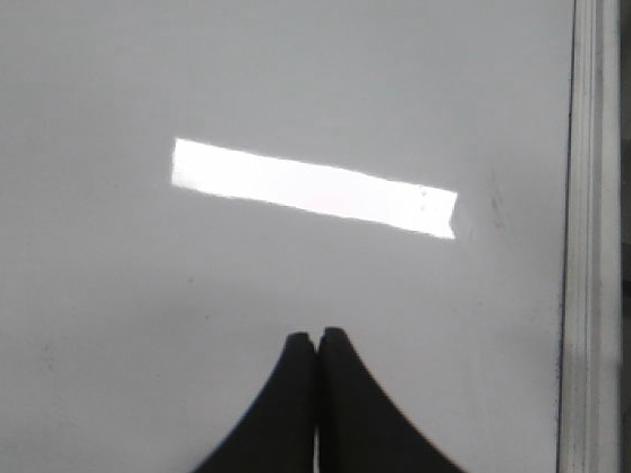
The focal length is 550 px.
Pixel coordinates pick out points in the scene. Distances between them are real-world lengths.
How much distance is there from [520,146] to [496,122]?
0.046 ft

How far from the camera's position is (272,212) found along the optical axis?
0.20 meters

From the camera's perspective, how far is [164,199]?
0.643 ft

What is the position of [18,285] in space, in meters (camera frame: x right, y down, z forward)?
(-0.095, 0.016, 0.181)

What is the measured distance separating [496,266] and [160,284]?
0.12m

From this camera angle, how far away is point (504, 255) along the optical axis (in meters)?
0.21

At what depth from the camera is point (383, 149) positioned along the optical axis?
0.22m

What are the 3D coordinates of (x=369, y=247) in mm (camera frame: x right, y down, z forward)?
(20, 4, 205)

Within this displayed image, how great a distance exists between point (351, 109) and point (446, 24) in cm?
6.5

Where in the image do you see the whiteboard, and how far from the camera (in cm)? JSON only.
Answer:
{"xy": [120, 56], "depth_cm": 20.7}

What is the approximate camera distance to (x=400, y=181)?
0.712ft

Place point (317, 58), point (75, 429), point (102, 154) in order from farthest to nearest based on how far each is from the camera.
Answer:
1. point (317, 58)
2. point (102, 154)
3. point (75, 429)

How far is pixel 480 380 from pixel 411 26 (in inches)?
5.91

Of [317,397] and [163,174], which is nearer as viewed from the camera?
[317,397]

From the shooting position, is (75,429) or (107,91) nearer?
(75,429)

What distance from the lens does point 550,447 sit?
194 mm

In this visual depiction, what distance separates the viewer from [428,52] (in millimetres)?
239

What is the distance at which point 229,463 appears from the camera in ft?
0.23
